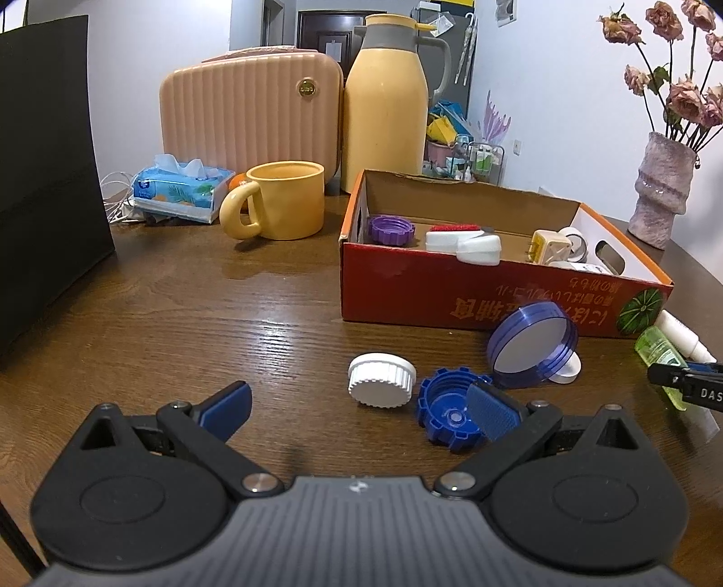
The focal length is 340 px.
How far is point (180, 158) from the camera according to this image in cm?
47.6

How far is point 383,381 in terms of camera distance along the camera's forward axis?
0.592 feet

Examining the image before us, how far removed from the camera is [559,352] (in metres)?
0.212

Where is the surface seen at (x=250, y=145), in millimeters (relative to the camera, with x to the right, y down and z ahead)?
(-173, -246, 474)

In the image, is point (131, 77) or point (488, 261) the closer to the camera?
point (488, 261)

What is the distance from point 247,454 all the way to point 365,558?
15.5 cm

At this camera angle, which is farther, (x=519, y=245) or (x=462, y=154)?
(x=462, y=154)

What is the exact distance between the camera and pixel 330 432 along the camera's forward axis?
190 mm

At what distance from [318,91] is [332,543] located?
1.715 feet

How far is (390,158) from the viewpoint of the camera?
1.624 feet

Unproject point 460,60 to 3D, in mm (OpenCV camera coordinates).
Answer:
(876, -2110, 2320)

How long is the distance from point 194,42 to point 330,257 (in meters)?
2.829

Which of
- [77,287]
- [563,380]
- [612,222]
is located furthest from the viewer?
[612,222]

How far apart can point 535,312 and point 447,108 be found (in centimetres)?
261.3

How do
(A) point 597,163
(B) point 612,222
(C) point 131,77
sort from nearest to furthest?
(B) point 612,222 < (A) point 597,163 < (C) point 131,77

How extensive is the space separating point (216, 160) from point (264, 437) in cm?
46.8

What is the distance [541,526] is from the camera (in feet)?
0.139

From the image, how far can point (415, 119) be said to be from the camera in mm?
471

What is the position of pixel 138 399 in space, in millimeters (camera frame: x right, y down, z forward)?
(-155, 69, 192)

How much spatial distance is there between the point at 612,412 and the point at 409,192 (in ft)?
1.290

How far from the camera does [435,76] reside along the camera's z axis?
2.434 m

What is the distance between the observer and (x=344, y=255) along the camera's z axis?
0.237m

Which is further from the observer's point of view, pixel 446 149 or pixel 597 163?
pixel 446 149
